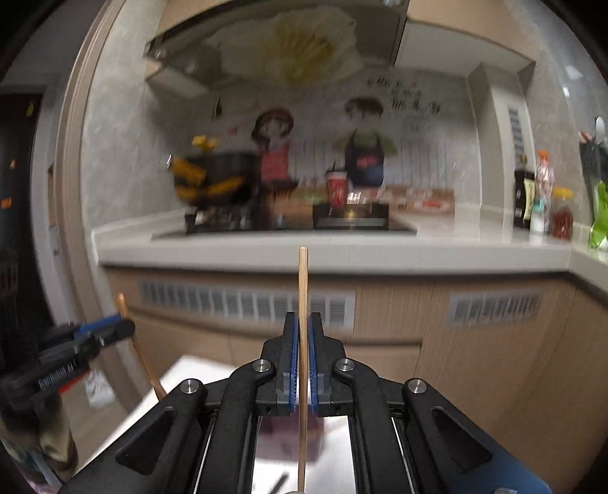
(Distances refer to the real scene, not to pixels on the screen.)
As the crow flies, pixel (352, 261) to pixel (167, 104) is 1.092 m.
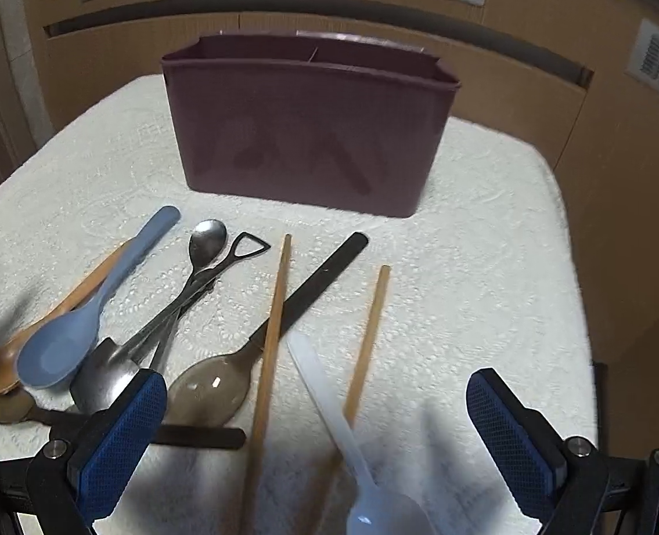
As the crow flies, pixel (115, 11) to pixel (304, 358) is 0.587 m.
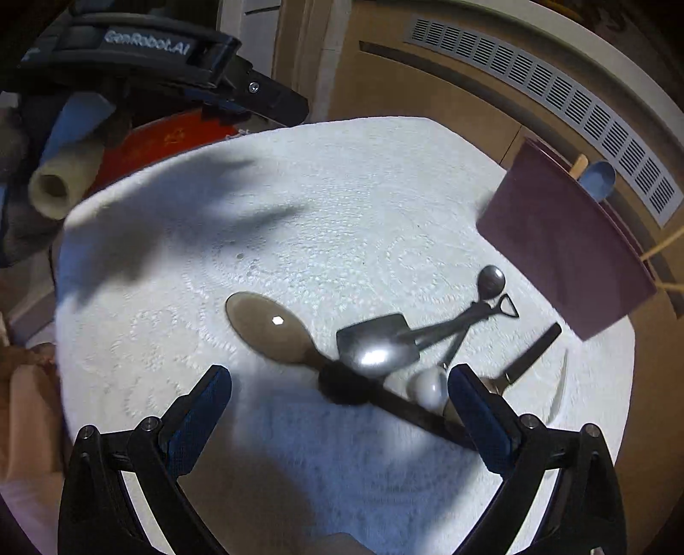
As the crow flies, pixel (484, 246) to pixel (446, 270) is 0.065 m.
